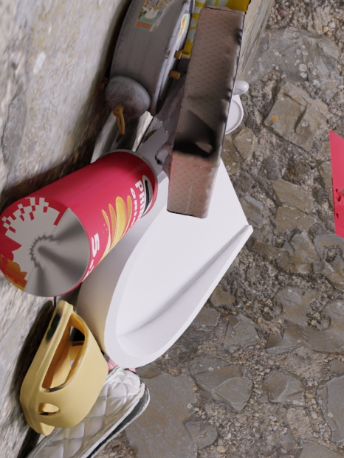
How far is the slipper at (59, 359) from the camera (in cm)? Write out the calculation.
Edges: (85, 323), (37, 433)
True size parallel to the image plane ≈ 13.7 cm
Size in the image = √((85 - 37)² + (433 - 323)²) = 120 px
Focal length ≈ 680 px
Depth = focal length × true size / size in the image = 680 × 13.7 / 120 = 77.6 cm
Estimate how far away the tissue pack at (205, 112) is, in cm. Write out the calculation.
Edges: (221, 7), (181, 214)
True size parallel to the image plane ≈ 19.3 cm
Size in the image = √((221 - 181)² + (214 - 7)²) = 211 px
Depth = focal length × true size / size in the image = 680 × 19.3 / 211 = 62.2 cm
